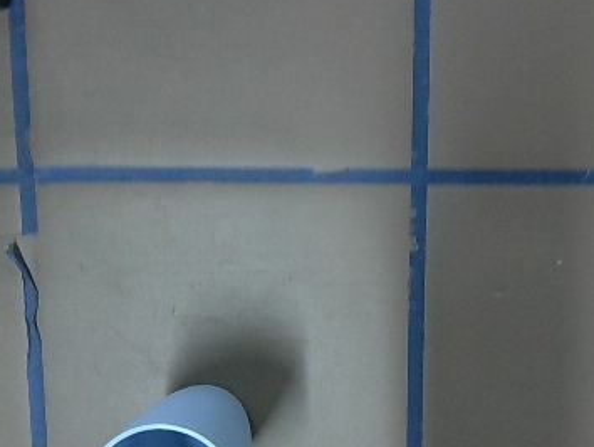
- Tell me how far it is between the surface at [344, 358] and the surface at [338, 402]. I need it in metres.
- about 0.029 metres
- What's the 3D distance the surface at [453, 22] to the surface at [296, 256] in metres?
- about 0.167 metres
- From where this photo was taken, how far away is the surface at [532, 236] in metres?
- about 0.461 metres
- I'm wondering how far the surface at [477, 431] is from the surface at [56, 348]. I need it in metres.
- about 0.272 metres
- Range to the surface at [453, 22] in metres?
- about 0.450 metres
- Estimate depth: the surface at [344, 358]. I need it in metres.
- about 0.485 metres
